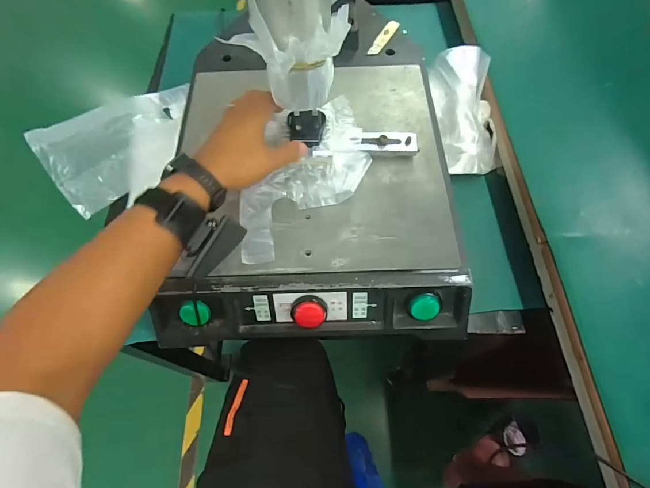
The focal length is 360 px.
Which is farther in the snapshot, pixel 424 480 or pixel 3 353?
pixel 424 480

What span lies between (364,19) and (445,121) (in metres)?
0.233

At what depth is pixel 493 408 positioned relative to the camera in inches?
36.86

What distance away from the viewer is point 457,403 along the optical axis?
3.138 feet

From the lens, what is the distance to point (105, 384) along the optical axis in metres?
0.587

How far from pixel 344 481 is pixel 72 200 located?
0.541 metres

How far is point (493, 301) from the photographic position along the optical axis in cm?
48.5

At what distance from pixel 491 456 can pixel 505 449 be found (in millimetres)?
39

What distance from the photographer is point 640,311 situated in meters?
0.435

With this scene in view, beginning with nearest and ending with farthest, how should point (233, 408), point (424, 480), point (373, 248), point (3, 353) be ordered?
point (3, 353) < point (373, 248) < point (233, 408) < point (424, 480)

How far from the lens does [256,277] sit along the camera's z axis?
420 mm

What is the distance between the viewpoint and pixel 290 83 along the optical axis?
13.74 inches

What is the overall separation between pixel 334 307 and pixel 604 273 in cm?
35.1

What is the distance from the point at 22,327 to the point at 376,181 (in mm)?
380

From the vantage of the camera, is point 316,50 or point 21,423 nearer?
point 21,423

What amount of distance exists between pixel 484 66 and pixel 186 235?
1.685 feet

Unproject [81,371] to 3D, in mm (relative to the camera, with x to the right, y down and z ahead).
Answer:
(-185, 97, 275)

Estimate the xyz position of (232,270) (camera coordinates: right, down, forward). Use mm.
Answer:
(-107, 30, 419)

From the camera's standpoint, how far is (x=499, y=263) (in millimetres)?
514

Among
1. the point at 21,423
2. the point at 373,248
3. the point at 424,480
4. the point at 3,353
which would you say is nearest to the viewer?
the point at 21,423

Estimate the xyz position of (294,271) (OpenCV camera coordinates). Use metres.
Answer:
(-0.036, 0.032, 0.426)

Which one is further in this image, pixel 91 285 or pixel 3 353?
pixel 91 285

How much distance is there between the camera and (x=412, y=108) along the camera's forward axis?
53.3cm
